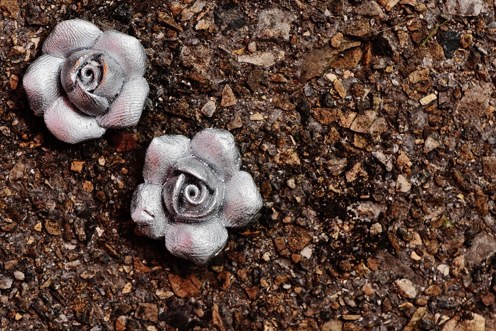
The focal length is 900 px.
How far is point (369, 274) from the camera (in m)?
0.278
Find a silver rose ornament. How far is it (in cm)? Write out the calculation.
Pixel: (194, 193)
Edges: (174, 254), (216, 128)
Size in pixels = sqrt((216 - 174)**2 + (254 - 128)**2) = 133 px
True size ~ 3.9 cm
Distance from the camera = focal length * true size / size in pixels = 900 * 3.9 / 133 = 26.4 cm
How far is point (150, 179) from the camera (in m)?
0.265
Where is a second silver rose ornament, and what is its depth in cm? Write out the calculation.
Pixel: (87, 81)
Edges: (30, 107), (145, 54)
Size in pixels = sqrt((145 - 30)**2 + (107 - 54)**2) = 127 px
True size ~ 3.7 cm
Distance from the camera = focal length * true size / size in pixels = 900 * 3.7 / 127 = 26.2 cm
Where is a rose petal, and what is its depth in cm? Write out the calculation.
Pixel: (71, 122)
Edges: (45, 111), (99, 136)
Size in pixels = sqrt((99 - 45)**2 + (136 - 111)**2) = 60 px
True size ~ 1.8 cm
Distance from the camera = focal length * true size / size in pixels = 900 * 1.8 / 60 = 27.0 cm
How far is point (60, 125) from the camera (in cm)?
26.5
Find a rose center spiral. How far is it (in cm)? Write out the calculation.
Pixel: (91, 80)
Edges: (78, 51), (104, 111)
Size in pixels = sqrt((104 - 78)**2 + (111 - 51)**2) = 65 px
True size ~ 1.9 cm
Distance from the camera = focal length * true size / size in pixels = 900 * 1.9 / 65 = 26.3 cm
